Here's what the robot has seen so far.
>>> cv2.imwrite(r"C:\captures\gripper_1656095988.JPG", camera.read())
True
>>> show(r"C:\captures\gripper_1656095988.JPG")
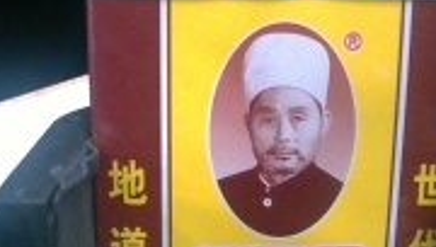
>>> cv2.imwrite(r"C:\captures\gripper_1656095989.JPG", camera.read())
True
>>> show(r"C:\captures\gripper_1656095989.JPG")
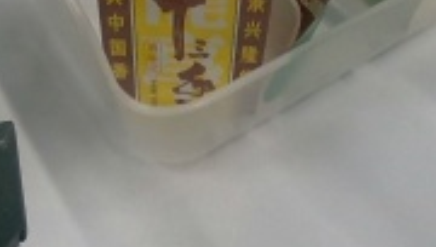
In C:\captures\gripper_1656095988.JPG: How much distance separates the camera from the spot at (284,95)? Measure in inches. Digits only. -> 3.1
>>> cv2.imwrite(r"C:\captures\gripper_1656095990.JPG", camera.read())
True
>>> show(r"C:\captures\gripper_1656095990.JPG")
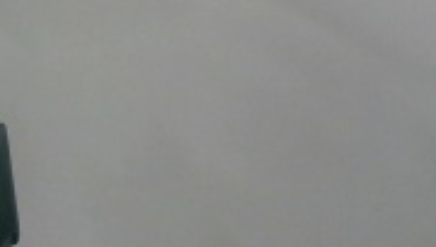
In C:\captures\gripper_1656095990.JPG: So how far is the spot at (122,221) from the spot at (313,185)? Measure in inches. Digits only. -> 2.7
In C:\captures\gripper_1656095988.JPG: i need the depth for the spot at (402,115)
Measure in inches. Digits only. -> 3.1
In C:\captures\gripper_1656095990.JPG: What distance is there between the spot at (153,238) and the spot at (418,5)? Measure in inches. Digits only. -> 6.2
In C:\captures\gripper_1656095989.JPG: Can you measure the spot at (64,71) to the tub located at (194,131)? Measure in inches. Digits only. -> 3.6
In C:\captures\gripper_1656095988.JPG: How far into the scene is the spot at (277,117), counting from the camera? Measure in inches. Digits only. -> 3.2
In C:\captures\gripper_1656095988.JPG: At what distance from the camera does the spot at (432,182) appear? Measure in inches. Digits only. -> 3.2
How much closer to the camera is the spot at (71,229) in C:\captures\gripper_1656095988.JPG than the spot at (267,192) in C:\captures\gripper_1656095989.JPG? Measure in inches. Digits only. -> 5.6
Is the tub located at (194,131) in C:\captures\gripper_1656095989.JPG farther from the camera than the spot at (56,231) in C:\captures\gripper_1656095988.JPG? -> Yes.
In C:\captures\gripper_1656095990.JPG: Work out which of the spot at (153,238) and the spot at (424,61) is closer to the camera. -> spot at (153,238)
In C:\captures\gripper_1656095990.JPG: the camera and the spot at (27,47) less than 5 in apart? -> No.
